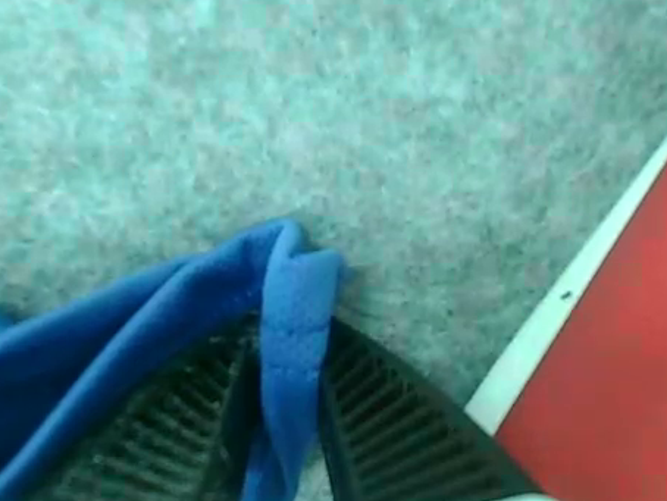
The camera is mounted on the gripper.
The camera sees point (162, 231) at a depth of 112 mm.
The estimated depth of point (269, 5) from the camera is 102 mm.
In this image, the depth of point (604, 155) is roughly 110 mm.
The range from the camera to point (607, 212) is 115 mm.
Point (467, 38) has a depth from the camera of 104 mm.
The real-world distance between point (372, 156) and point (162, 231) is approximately 37 mm.
